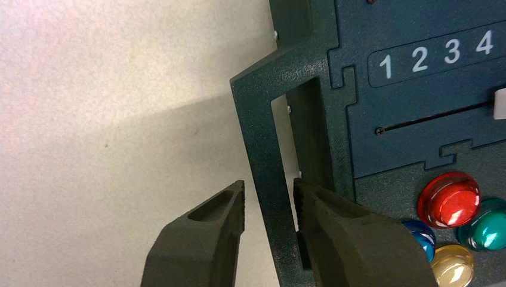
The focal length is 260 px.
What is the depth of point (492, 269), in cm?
15.6
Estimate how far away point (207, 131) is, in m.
0.200
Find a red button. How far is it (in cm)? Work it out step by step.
Position in the image: (449, 200)
Endpoints: (448, 173), (448, 228)
Size in the image = 228 − 173 = 55 px
Real size ≈ 2.8 cm
Distance from the camera = focal length × real size / size in the image = 260 × 2.8 / 55 = 13.2 cm
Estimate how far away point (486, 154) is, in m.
0.128
